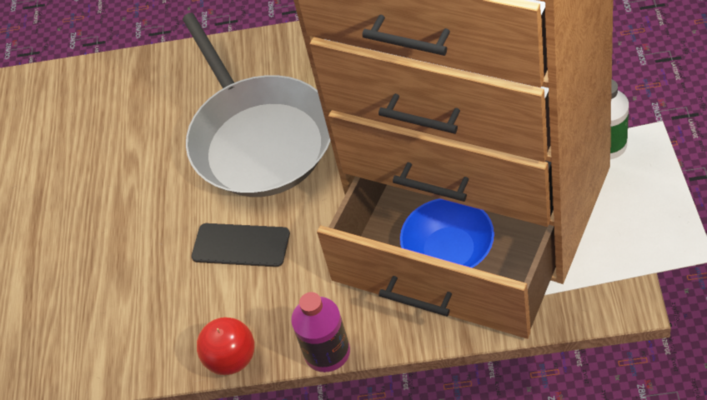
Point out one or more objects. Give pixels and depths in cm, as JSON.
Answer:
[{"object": "bottle", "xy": [320, 332], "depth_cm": 172.6}, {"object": "bowl", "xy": [448, 232], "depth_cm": 189.1}]

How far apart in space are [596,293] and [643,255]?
0.304 ft

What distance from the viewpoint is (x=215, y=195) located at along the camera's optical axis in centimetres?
202.3

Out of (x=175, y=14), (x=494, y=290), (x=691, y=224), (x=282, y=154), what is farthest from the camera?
(x=175, y=14)

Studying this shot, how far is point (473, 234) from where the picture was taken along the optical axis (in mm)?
1878

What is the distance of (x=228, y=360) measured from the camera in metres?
1.77

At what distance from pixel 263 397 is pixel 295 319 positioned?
945mm

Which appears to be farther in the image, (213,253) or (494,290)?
(213,253)

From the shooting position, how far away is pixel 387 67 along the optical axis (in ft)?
5.16

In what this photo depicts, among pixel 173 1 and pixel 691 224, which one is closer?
pixel 691 224

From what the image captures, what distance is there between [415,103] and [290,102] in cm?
53.0

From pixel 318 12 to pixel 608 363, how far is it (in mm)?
1298

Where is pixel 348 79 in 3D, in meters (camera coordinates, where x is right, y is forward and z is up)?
(-0.007, 1.626, 0.154)

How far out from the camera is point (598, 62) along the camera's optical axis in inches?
65.55

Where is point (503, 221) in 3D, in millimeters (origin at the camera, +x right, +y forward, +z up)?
(222, 1893, -32)

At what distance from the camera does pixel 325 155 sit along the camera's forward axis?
203.8 centimetres

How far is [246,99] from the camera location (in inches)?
83.10

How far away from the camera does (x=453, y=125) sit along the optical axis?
1.56 meters
